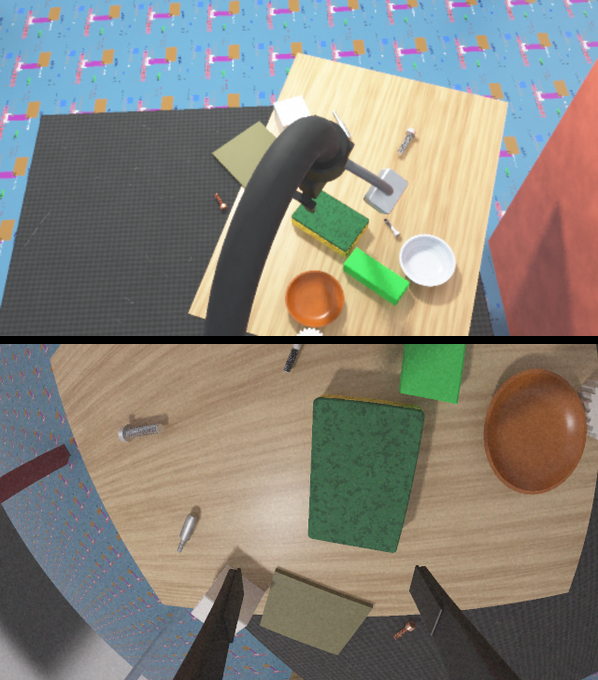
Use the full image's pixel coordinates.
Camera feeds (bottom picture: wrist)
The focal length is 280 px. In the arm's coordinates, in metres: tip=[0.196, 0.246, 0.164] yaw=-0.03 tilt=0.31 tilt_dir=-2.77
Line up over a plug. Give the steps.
Plug: pixel (188, 529)
Where the gripper would land: (352, 502)
Error right in the picture ≈ -0.167 m
Error up in the picture ≈ -0.067 m
Picture right, in the arm's axes = (cos(yaw), sin(yaw)) = (cos(-0.03), sin(-0.03)) = (1.000, -0.030)
Picture up, in the arm's axes = (-sin(yaw), cos(yaw)) = (0.030, 1.000)
Move = error right × picture right + error up × picture up = -0.167 × (1.000, -0.030) + (-0.067) × (0.030, 1.000) = (-0.169, -0.062) m
New position = tip + move = (0.196, 0.246) + (-0.169, -0.062) = (0.027, 0.184) m
Length of the move = √((-0.169)² + (-0.062)²) = 0.180 m
Lined up already (within 0.02 m)? 0.180 ≥ 0.02, so no
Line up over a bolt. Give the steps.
Bolt: pixel (291, 357)
Where the gripper would land: (352, 502)
Error right in the picture ≈ -0.051 m
Error up in the picture ≈ 0.098 m
Picture right, in the arm's axes = (cos(yaw), sin(yaw)) = (cos(-0.03), sin(-0.03)) = (1.000, -0.030)
Picture up, in the arm's axes = (-sin(yaw), cos(yaw)) = (0.030, 1.000)
Move = error right × picture right + error up × picture up = -0.051 × (1.000, -0.030) + 0.098 × (0.030, 1.000) = (-0.048, 0.100) m
New position = tip + move = (0.196, 0.246) + (-0.048, 0.100) = (0.148, 0.346) m
Length of the move = √((-0.048)² + 0.100²) = 0.111 m
Lined up already (within 0.02 m)? 0.111 ≥ 0.02, so no
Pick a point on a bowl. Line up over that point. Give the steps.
Bowl: pixel (534, 432)
Where the gripper would land: (352, 502)
Error right in the picture ≈ 0.134 m
Error up in the picture ≈ 0.069 m
Picture right, in the arm's axes = (cos(yaw), sin(yaw)) = (cos(-0.03), sin(-0.03)) = (1.000, -0.030)
Picture up, in the arm's axes = (-sin(yaw), cos(yaw)) = (0.030, 1.000)
Move = error right × picture right + error up × picture up = 0.134 × (1.000, -0.030) + 0.069 × (0.030, 1.000) = (0.136, 0.065) m
New position = tip + move = (0.196, 0.246) + (0.136, 0.065) = (0.332, 0.311) m
Length of the move = √(0.136² + 0.065²) = 0.151 m
Lined up already (within 0.02 m)? 0.151 ≥ 0.02, so no
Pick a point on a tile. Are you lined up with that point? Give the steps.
Tile: pixel (312, 612)
Where the gripper would land: (352, 502)
Error right in the picture ≈ -0.029 m
Error up in the picture ≈ -0.158 m
Picture right, in the arm's axes = (cos(yaw), sin(yaw)) = (cos(-0.03), sin(-0.03)) = (1.000, -0.030)
Picture up, in the arm's axes = (-sin(yaw), cos(yaw)) = (0.030, 1.000)
Move = error right × picture right + error up × picture up = -0.029 × (1.000, -0.030) + (-0.158) × (0.030, 1.000) = (-0.034, -0.157) m
New position = tip + move = (0.196, 0.246) + (-0.034, -0.157) = (0.162, 0.089) m
Length of the move = √((-0.034)² + (-0.157)²) = 0.161 m
Lined up (within 0.02 m)? 0.161 ≥ 0.02, so no
